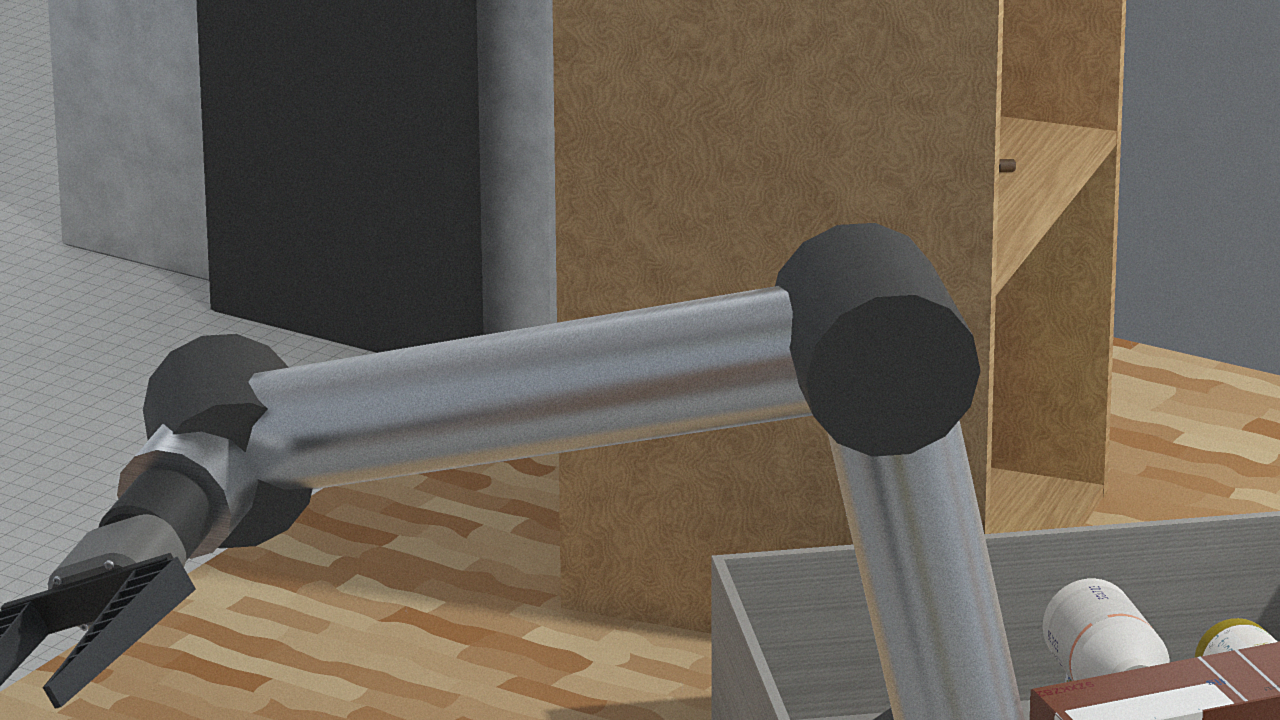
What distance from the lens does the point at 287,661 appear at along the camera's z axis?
120.27 inches

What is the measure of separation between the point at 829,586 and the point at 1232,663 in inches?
15.08

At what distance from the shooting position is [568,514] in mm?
3092

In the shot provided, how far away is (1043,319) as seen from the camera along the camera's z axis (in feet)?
10.622

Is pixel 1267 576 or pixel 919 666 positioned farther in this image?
pixel 1267 576

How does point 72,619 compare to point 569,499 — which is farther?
point 569,499

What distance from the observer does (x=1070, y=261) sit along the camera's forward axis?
10.542 feet

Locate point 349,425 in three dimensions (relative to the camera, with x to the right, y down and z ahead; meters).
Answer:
(-0.151, 0.034, 2.445)

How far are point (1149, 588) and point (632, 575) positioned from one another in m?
0.348

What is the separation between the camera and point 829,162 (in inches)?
115.10

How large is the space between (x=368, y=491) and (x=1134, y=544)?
60.1 cm

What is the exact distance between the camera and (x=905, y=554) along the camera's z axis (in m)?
2.320

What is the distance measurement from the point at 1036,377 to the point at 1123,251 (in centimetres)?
178.9

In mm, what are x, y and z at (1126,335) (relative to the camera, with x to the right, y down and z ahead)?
(524, -26, 5060)

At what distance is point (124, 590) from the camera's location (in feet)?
7.725

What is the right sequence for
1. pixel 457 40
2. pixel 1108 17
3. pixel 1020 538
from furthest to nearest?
1. pixel 457 40
2. pixel 1108 17
3. pixel 1020 538

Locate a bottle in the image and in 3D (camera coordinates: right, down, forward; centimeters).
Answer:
(1099, 631), at (27.4, 16.2, 279.7)

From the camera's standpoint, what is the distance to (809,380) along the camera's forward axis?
2.255m
